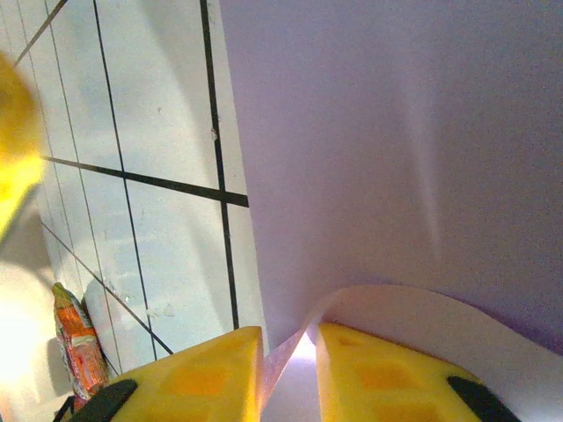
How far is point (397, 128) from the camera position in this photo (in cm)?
6.7

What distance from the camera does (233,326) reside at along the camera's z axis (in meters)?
0.135

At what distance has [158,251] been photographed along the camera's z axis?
176 mm

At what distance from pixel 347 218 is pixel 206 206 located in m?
0.065

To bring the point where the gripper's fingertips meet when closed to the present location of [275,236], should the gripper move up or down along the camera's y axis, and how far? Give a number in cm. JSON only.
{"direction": "up", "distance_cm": 2.8}

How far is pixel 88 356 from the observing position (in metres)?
0.344

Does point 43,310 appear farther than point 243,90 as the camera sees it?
Yes

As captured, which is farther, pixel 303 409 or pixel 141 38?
pixel 141 38

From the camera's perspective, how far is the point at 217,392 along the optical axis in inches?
2.40

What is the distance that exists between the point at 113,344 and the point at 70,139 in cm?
18.3

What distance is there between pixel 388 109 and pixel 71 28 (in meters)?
0.219

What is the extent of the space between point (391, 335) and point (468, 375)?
18 millimetres

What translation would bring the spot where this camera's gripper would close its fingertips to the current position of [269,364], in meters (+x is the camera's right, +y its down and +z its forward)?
(-0.006, 0.013, 0.017)

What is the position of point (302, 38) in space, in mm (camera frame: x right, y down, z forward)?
(5, -41, 80)

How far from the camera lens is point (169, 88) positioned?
5.17 inches

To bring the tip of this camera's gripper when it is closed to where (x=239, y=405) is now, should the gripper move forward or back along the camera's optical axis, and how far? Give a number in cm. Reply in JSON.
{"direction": "back", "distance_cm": 3.4}

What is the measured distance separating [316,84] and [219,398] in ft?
0.220

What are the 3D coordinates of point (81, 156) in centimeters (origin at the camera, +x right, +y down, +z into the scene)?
(-14.7, -4.2, 25.3)

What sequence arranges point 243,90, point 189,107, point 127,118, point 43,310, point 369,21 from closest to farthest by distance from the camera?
point 369,21
point 243,90
point 189,107
point 127,118
point 43,310

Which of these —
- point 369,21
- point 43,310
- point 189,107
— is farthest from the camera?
point 43,310

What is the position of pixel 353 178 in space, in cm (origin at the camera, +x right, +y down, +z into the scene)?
(1.6, -0.8, 7.8)

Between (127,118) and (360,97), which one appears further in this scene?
(127,118)

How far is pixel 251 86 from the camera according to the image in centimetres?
9.6

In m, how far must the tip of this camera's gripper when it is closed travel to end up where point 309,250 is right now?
0.026

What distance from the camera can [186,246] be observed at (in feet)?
0.493

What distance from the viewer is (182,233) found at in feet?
0.496

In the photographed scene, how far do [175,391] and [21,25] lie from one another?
0.377 meters
